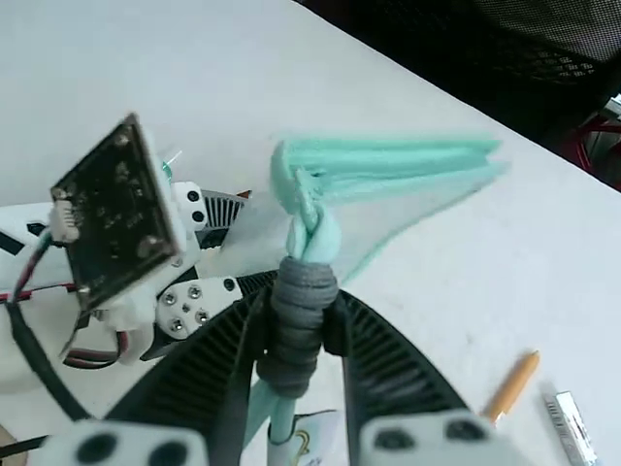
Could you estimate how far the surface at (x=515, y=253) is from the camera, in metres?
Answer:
0.424 m
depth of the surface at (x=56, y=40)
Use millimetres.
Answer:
465 mm
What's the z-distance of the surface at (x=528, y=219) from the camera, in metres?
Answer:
0.442 m
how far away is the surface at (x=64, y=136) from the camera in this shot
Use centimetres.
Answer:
41.5 cm
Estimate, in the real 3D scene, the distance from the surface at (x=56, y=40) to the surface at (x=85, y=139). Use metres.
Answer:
0.137 m
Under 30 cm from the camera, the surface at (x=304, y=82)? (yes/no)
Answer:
No
